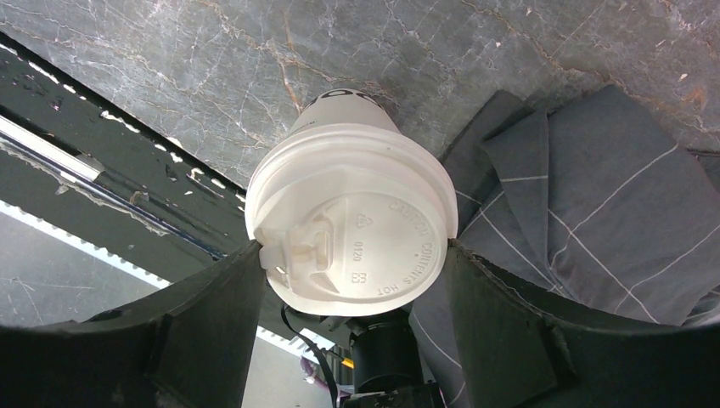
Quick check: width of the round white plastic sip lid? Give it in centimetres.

8.3 cm

